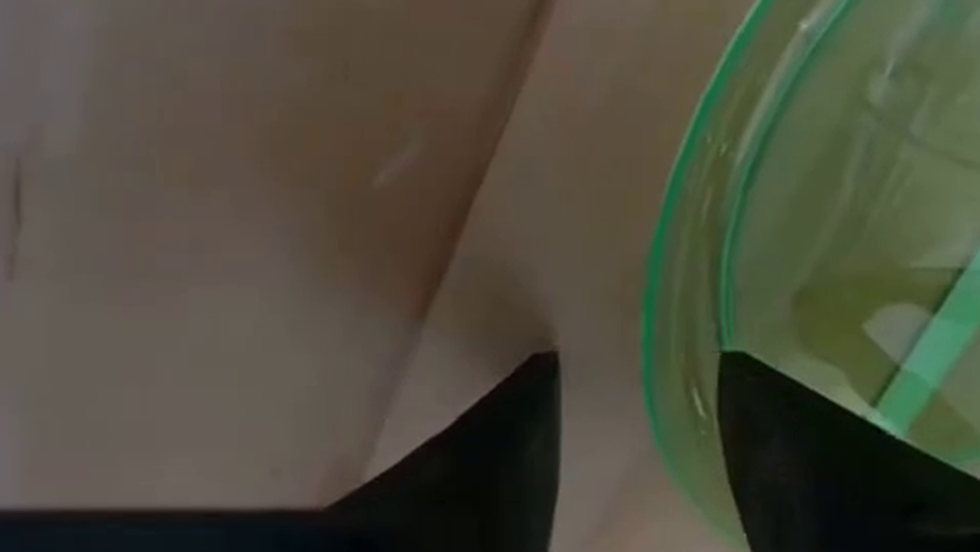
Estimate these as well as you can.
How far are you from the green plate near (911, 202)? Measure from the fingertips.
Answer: around 5.1cm
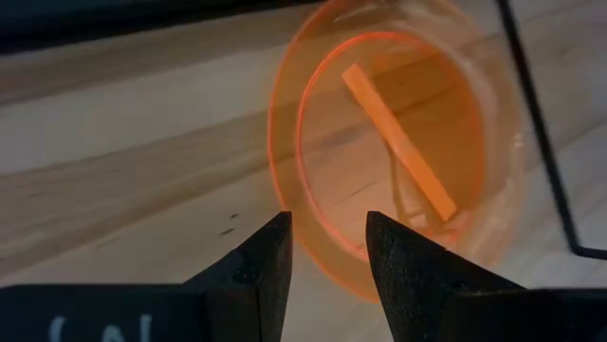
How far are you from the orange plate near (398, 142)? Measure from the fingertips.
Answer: around 7.3cm
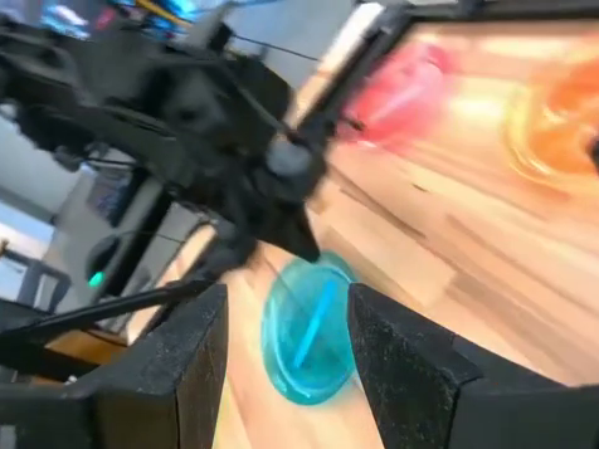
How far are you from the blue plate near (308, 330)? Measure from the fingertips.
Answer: around 35.1cm
